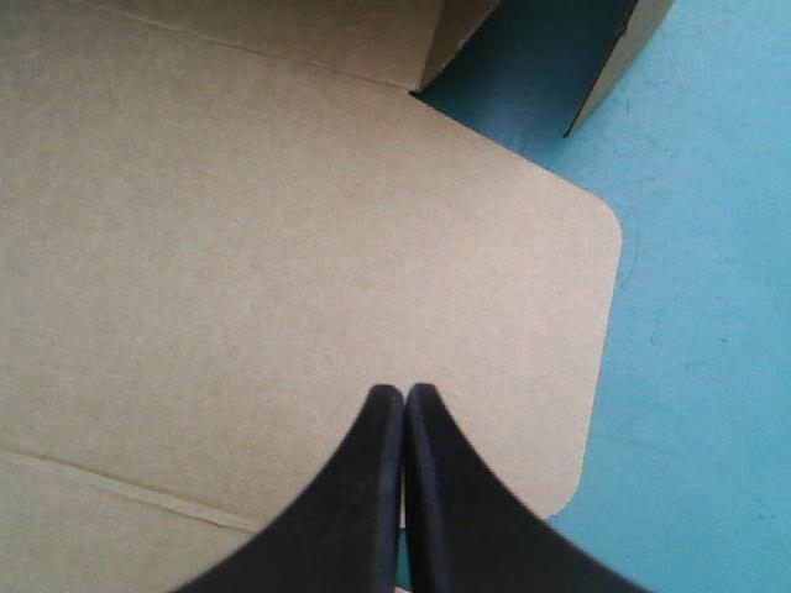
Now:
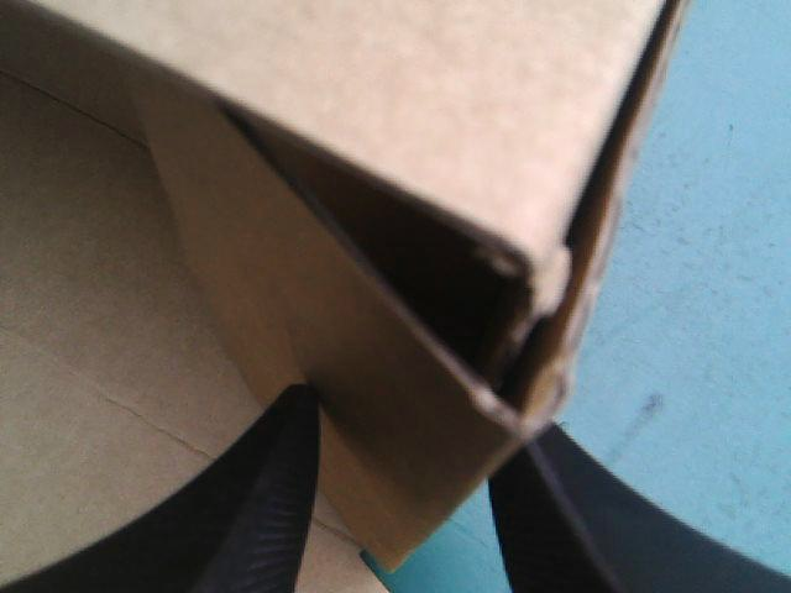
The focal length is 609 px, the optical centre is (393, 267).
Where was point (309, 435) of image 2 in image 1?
on the gripper
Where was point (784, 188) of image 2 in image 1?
out of view
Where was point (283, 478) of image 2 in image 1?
on the gripper
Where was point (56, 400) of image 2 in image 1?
[150, 26]
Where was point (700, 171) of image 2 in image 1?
out of view
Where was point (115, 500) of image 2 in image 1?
[240, 73]
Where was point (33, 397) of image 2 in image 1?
[130, 30]
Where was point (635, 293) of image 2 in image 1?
out of view
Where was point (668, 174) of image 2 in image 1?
out of view
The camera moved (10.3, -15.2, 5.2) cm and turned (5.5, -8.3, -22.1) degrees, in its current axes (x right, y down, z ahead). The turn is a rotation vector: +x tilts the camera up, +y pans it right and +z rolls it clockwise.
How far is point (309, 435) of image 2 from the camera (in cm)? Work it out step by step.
Match in image 1: it moves with the camera, so can't triangulate
Depth by eye ~ 10.8 cm
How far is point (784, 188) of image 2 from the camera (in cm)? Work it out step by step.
Match in image 1: out of view, so can't triangulate
Depth by eye ~ 28.5 cm
